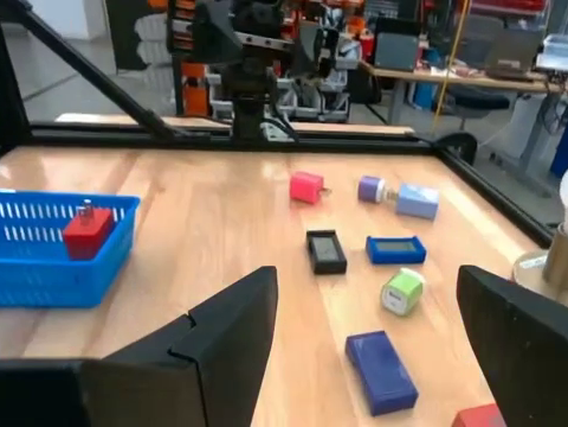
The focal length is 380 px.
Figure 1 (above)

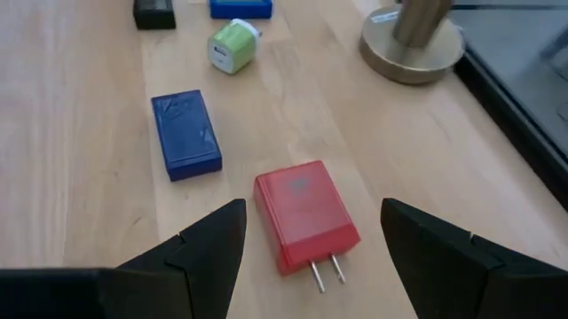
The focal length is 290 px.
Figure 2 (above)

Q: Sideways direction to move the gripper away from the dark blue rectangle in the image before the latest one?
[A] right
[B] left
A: B
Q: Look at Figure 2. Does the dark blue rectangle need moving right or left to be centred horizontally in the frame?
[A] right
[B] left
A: A
